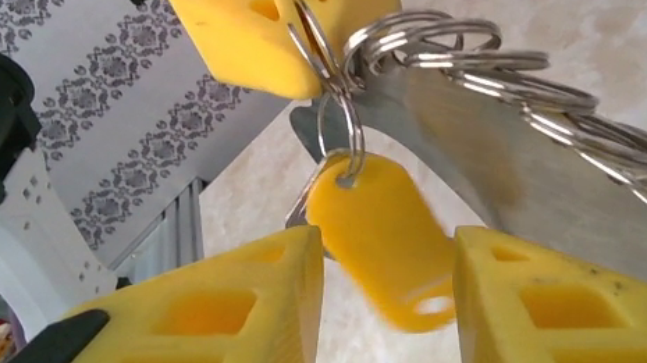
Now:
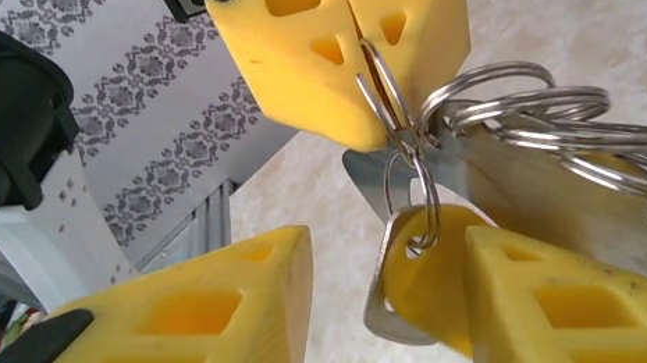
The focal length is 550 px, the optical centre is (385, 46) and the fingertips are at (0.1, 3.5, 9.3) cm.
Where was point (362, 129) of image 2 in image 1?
[299, 78]
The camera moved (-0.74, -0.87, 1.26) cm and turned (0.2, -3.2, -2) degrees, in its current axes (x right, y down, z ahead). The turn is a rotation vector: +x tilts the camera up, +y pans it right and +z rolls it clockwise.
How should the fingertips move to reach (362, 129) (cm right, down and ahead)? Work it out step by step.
Match in image 1: (299, 78)
Lens distortion: small
Without the rotation = (299, 78) rotated by (-0.2, 3.2, 2) degrees = (329, 77)
Parallax in y = 77 - 129 = -52 px
Pixels from centre = 77 - 46 = 31 px
Depth = (focal length * move down - pixels from centre * move ahead) / parallax = (550 * (-0.87) - 31 * 1.26) / (-52) = (-478.5 - 39.06) / (-52) = -517.56 / (-52) = 10.0 cm
Right of the camera = (x - centre x) * depth / focal length = (362 - 385) * 10.0 / 550 = -0.4 cm
Down from the camera = (y - centre y) * depth / focal length = (129 - 46) * 10.0 / 550 = 1.5 cm
From the fingertips = (right, down, depth) - fingertips = (-0.4, 1.5, 10.0) - (0.1, 3.5, 9.3) = (-0.5, -2.0, 0.7) cm
Would the fingertips close on that exact spot? maybe
